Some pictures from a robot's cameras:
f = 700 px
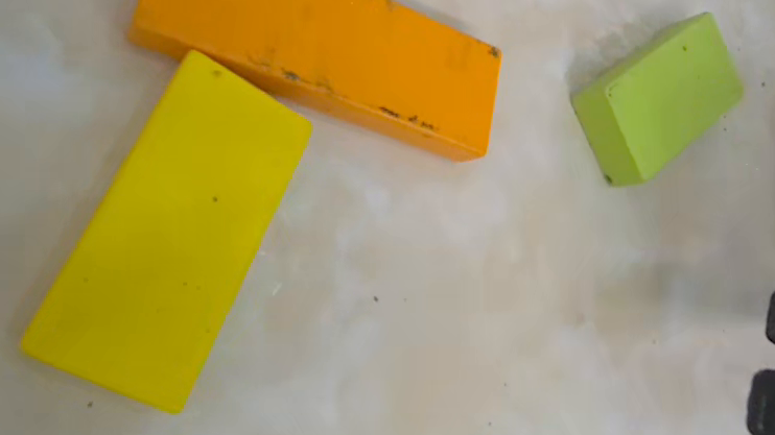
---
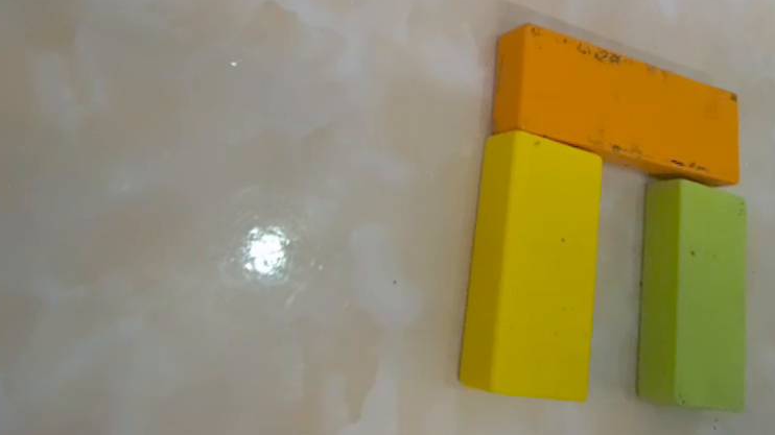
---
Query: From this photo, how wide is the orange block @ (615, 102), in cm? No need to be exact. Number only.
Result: 3
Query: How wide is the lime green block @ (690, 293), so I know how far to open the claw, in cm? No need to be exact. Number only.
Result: 3
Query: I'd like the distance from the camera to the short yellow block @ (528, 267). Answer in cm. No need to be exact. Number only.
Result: 17
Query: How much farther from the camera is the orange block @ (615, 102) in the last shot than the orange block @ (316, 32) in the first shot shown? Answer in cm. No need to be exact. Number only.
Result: 4
